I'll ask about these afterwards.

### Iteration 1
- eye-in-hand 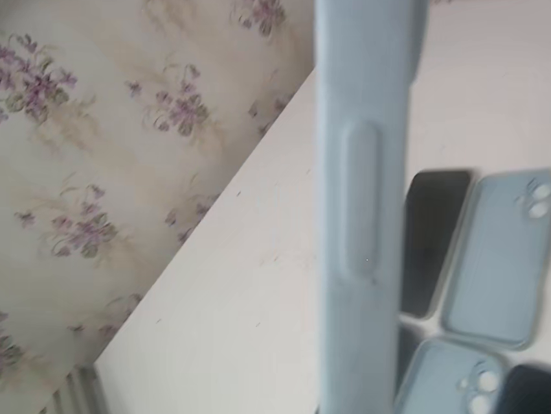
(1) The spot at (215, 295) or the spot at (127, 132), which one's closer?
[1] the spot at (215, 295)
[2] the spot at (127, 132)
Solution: 1
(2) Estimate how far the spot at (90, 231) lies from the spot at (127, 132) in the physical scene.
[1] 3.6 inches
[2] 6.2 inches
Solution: 2
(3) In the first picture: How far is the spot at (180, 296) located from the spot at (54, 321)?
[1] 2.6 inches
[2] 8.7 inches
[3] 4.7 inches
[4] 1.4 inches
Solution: 2

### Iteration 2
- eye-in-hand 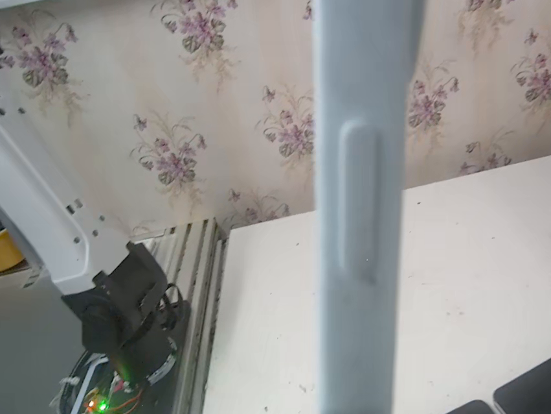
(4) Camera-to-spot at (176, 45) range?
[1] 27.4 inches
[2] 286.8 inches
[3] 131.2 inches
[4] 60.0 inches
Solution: 1
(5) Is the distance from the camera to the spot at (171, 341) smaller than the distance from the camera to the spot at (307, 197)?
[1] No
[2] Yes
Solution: 2
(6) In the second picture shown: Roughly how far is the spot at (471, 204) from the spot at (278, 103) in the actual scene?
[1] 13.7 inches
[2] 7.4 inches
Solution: 1

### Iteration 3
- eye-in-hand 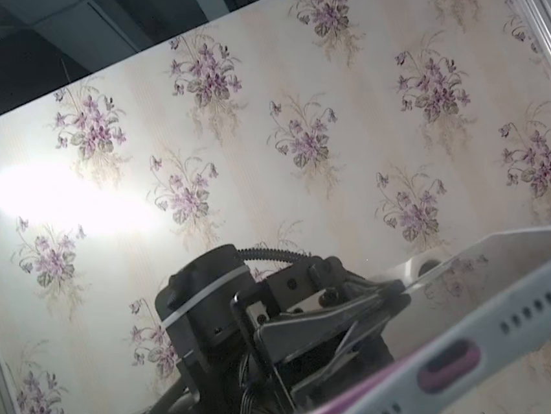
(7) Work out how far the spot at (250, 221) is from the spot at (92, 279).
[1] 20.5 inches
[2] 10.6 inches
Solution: 2
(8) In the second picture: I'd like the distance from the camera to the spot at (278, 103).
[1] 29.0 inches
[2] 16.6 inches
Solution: 1
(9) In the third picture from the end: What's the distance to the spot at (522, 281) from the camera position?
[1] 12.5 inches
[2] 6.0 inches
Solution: 1
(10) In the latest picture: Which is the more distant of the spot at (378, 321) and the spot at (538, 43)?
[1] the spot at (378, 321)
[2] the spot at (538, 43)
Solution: 2
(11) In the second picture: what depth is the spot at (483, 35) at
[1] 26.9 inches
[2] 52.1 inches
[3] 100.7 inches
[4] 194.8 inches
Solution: 1
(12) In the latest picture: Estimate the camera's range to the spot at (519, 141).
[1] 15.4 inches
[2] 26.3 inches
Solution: 2
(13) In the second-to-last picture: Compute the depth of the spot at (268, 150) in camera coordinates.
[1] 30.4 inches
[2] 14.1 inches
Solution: 1
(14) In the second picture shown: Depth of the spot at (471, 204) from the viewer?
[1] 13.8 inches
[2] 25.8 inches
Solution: 2
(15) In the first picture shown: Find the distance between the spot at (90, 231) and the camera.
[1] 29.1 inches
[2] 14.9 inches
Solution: 1
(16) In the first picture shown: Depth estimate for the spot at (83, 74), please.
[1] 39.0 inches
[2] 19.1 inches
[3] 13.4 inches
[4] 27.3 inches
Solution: 4
